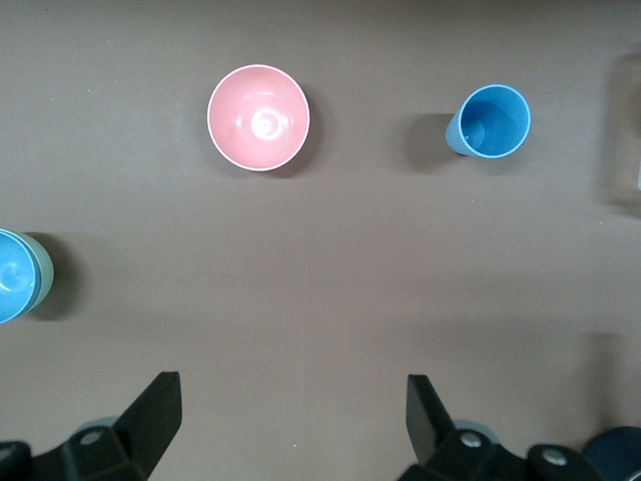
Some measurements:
* **viewer distance to the green bowl near (39, 272):** 21.4 inches.
* **camera-to-spot at pixel (87, 30) distance:** 21.7 inches.
* **camera depth of the spot at pixel (169, 236):** 23.1 inches.
* **the spot at pixel (595, 388) observed depth:** 23.1 inches.
